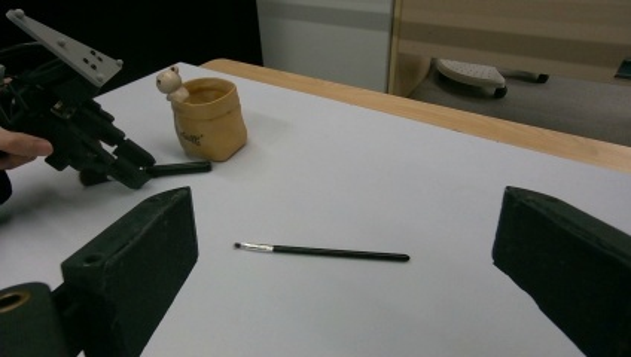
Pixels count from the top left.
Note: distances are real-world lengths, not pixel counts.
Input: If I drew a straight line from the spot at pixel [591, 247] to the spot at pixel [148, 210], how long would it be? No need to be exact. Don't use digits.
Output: nine centimetres
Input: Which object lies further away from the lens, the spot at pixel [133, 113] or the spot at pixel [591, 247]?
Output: the spot at pixel [133, 113]
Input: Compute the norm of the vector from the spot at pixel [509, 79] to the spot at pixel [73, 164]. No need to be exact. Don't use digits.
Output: two hundred sixteen centimetres
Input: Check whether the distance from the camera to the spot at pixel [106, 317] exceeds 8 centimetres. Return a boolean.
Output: false
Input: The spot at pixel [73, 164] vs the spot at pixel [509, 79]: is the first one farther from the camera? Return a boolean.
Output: false
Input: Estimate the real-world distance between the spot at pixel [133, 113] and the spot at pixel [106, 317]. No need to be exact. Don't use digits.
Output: fifty-two centimetres
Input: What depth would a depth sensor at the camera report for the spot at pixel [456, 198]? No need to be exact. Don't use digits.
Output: thirty-two centimetres
